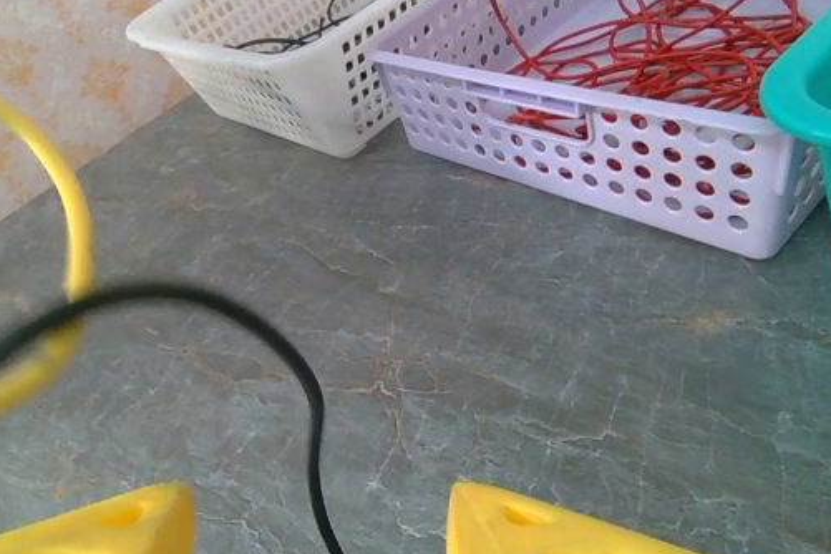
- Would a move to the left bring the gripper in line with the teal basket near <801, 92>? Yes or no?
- no
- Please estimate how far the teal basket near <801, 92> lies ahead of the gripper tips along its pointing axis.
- about 153 mm
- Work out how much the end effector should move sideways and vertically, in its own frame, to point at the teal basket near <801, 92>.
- right by 162 mm / up by 32 mm
